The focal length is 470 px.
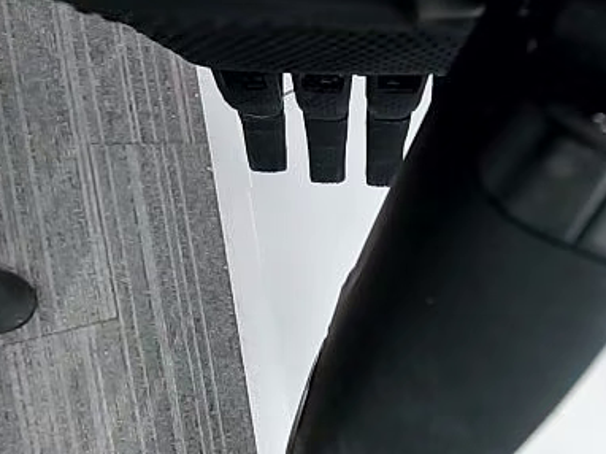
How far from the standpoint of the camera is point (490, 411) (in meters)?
0.052

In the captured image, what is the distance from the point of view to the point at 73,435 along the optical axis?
1.901 ft

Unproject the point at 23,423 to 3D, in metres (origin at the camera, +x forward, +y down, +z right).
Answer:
(0.554, 0.209, -0.296)

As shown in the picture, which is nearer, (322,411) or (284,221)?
(322,411)

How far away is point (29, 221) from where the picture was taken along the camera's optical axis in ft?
1.866

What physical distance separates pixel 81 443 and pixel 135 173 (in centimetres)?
32.2

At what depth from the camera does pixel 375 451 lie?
0.200 ft

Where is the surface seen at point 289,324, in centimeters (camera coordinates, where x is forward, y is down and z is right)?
(59.2, 11.9, -1.4)

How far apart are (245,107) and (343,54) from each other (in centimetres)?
6.0

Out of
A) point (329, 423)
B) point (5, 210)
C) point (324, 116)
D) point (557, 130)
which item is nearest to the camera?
point (557, 130)

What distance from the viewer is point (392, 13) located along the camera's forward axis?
5.1cm

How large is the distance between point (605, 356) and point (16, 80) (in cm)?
63.8

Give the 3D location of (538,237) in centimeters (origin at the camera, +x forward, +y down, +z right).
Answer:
(4.1, 0.1, 2.1)

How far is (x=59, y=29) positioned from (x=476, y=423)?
67.8cm

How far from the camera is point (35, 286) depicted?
0.570m

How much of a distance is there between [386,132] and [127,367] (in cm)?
56.5

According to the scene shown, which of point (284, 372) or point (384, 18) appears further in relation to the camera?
point (284, 372)

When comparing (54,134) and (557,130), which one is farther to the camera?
(54,134)

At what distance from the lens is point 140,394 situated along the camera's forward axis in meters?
0.622

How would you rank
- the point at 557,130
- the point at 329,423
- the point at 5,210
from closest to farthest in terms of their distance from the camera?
the point at 557,130
the point at 329,423
the point at 5,210

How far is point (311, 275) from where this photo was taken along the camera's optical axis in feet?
1.773

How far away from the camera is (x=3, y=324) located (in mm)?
547

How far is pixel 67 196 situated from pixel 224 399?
0.334 metres
